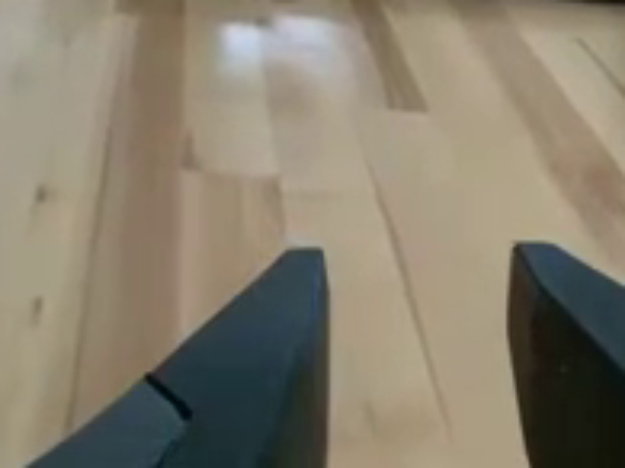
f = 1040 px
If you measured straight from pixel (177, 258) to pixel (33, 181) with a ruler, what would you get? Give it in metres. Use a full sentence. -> Pixel (177, 258) and pixel (33, 181) are 0.081m apart.
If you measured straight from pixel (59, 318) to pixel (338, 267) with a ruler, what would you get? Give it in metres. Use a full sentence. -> Pixel (59, 318) and pixel (338, 267) are 0.113m apart.
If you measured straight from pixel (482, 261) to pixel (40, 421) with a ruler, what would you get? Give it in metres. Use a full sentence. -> Pixel (482, 261) and pixel (40, 421) are 0.199m apart.
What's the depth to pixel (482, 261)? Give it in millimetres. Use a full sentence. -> Measured from the camera, pixel (482, 261) is 444mm away.
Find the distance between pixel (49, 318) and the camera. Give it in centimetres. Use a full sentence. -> Measured from the camera, pixel (49, 318) is 37.3cm away.
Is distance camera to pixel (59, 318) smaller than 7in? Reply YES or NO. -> NO.
